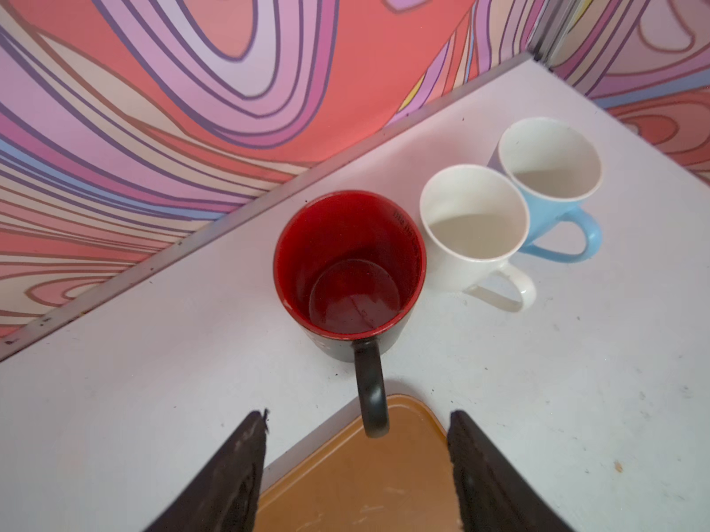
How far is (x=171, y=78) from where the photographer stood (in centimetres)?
24.4

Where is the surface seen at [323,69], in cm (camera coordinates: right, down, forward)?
(-3.3, -19.3, 31.0)

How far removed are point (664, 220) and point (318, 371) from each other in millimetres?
410

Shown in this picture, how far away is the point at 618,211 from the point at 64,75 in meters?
0.526

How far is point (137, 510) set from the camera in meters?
0.244

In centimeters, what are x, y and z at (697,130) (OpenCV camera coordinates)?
(44.5, -16.6, 38.0)

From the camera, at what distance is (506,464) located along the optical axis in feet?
0.231

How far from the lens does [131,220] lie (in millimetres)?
310

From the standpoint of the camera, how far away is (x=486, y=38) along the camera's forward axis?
408mm

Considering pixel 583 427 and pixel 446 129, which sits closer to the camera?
pixel 583 427

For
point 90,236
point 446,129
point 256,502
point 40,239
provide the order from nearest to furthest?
point 256,502
point 40,239
point 90,236
point 446,129

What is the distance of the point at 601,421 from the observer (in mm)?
258

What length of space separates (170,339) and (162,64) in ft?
0.746

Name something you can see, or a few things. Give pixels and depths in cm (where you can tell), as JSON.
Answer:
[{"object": "white mug", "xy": [472, 225]}, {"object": "light blue mug", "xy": [546, 218], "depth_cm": 24.4}]

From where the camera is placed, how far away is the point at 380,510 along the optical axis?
9.31 inches

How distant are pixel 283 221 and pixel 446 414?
251mm

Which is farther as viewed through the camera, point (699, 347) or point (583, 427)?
point (699, 347)

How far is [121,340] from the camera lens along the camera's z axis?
298 millimetres
